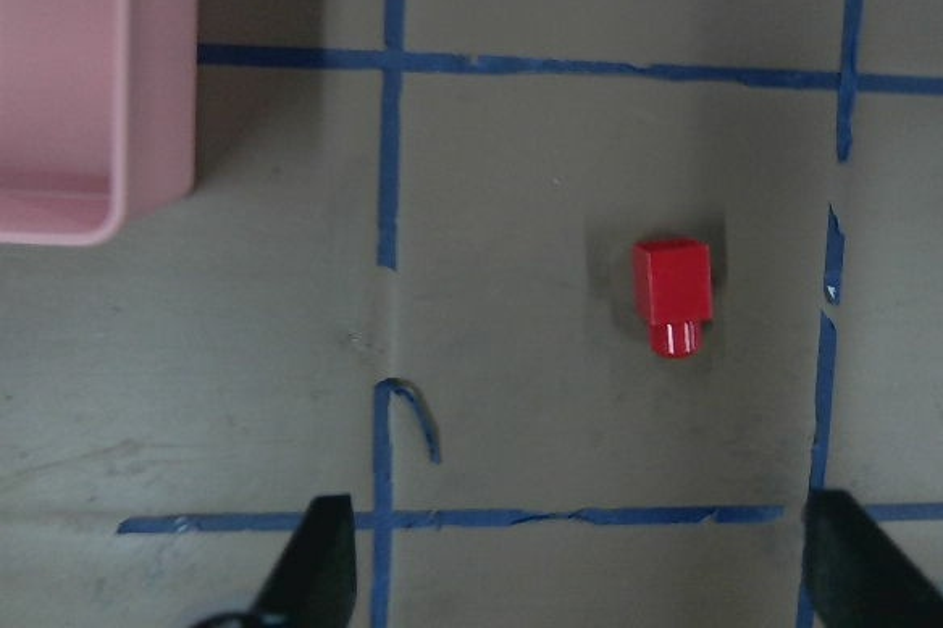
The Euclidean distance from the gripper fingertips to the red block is 8.6 inches.
